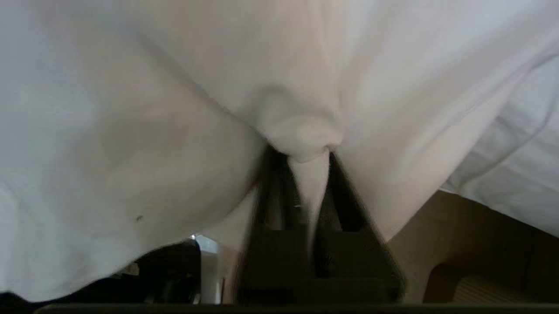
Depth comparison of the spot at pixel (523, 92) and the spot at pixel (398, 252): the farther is the spot at pixel (398, 252).
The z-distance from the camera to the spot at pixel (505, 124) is 24.7 cm.
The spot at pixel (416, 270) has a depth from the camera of 84.0 cm.
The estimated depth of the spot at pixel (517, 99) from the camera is 23.3 cm.
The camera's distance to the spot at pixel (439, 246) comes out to 84.0 cm.
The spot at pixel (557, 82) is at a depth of 23.2 cm.
